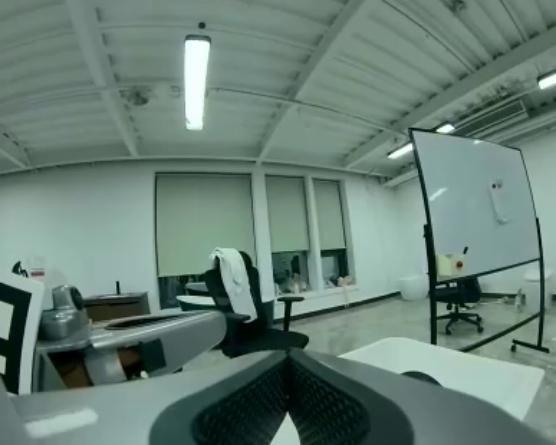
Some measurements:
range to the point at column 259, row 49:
1.73 meters
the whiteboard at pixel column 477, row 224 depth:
1.01 meters
